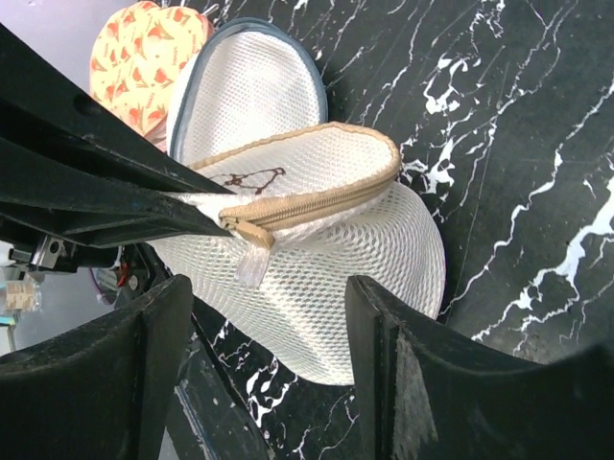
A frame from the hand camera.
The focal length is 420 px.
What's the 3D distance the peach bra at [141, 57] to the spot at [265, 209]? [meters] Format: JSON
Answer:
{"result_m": 0.482}
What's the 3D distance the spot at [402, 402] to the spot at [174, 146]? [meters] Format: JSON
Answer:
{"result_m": 0.338}
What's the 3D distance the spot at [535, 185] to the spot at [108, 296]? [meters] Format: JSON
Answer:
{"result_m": 0.580}
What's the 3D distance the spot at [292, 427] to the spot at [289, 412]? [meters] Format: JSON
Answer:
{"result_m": 0.013}
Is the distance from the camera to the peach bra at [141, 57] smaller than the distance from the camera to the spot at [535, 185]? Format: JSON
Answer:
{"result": false}
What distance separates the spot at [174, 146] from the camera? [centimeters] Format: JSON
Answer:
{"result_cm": 36.5}
